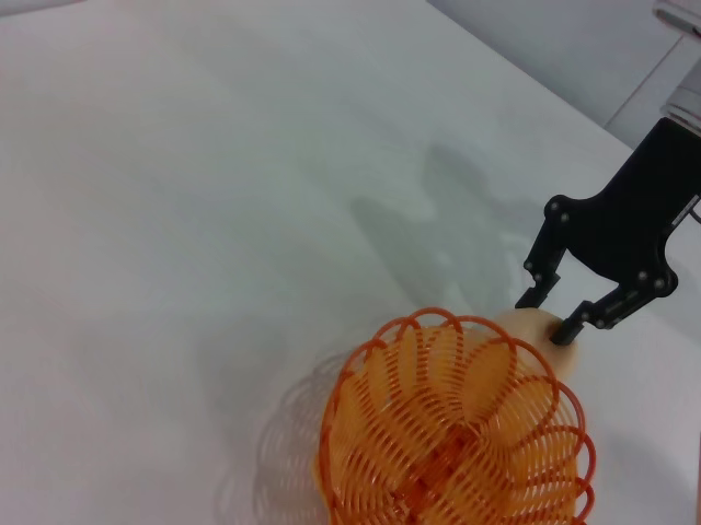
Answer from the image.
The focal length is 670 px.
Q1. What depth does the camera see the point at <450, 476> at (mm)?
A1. 328 mm.

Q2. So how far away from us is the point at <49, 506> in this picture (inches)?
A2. 10.2 in.

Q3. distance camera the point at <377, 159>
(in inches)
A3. 21.0 in.

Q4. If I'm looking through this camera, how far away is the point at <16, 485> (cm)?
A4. 26.0 cm.

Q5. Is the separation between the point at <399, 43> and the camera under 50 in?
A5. Yes.

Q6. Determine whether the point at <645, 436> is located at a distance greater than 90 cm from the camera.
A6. No.

